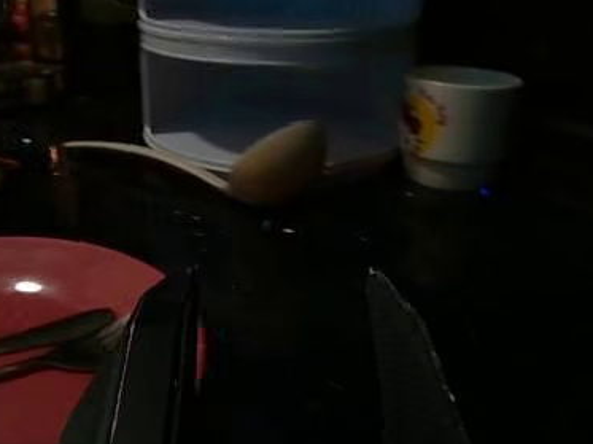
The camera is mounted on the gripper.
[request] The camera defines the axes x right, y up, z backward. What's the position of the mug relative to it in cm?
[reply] (16.6, 4.4, -47.4)
